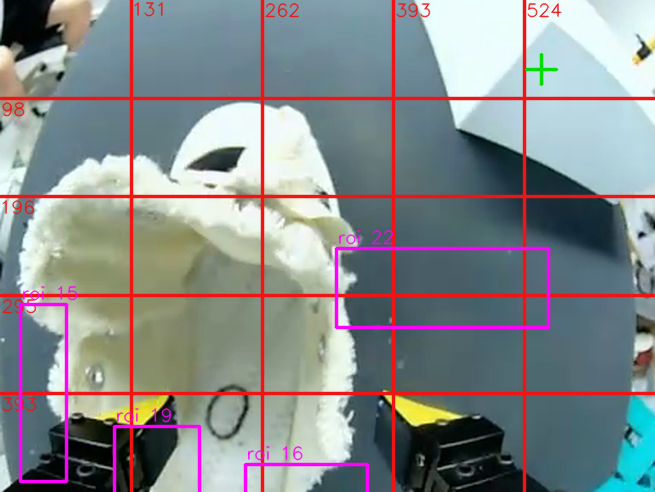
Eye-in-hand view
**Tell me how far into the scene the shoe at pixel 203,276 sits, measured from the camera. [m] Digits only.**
0.171

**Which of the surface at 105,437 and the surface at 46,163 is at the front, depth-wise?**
surface at 105,437

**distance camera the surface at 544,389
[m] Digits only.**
0.212

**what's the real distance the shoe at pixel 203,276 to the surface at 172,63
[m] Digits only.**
0.194

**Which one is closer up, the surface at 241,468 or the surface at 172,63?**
surface at 241,468

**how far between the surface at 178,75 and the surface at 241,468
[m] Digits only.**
0.288

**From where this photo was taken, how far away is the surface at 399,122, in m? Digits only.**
0.243

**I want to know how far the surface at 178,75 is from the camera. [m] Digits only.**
0.219

